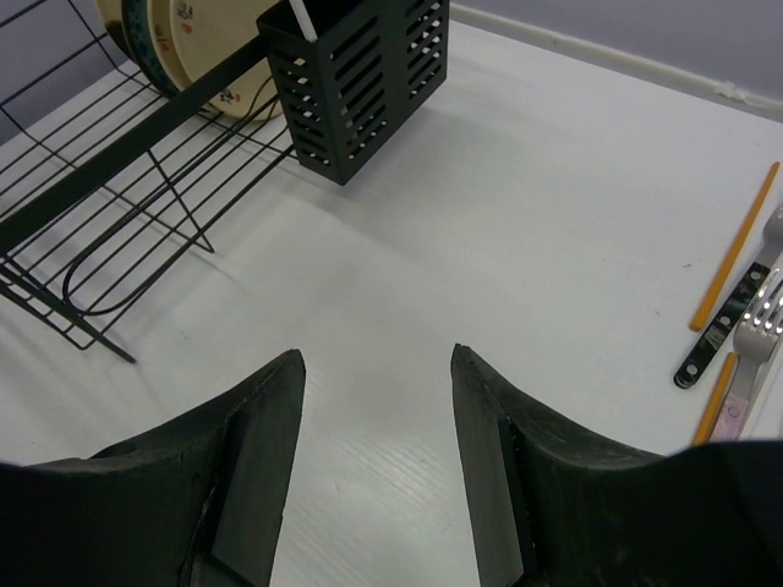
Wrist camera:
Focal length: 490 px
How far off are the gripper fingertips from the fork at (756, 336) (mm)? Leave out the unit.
306
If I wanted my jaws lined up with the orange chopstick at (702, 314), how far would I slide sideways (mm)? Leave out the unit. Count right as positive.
+222
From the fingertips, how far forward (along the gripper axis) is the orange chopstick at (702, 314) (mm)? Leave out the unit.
123
